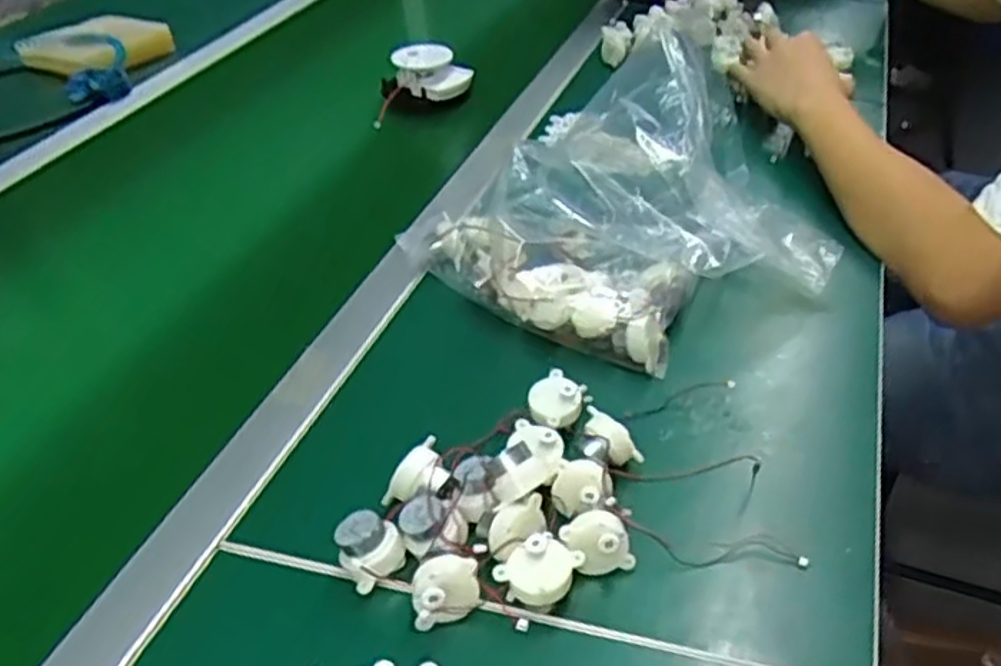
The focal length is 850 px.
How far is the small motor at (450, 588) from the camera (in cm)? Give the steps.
Opposite edges: (446, 553), (446, 623)
Real size ≈ 3.5 cm
Apparent size = 623 - 553 = 70 px
Depth = focal length × real size / apparent size = 850 × 3.5 / 70 = 42.5 cm
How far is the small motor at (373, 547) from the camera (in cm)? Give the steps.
Opposite edges: (349, 514), (388, 576)
Real size ≈ 3.8 cm
Apparent size = √((388 - 349)² + (576 - 514)²) = 73 px
Depth = focal length × real size / apparent size = 850 × 3.8 / 73 = 44.2 cm
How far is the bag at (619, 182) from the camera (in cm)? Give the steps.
Opposite edges: (453, 290), (722, 76)
Real size ≈ 25.7 cm
Apparent size = √((722 - 453)² + (290 - 76)²) = 344 px
Depth = focal length × real size / apparent size = 850 × 25.7 / 344 = 63.5 cm
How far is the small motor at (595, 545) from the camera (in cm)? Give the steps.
Opposite edges: (586, 511), (607, 574)
Real size ≈ 3.5 cm
Apparent size = √((607 - 586)² + (574 - 511)²) = 66 px
Depth = focal length × real size / apparent size = 850 × 3.5 / 66 = 45.1 cm
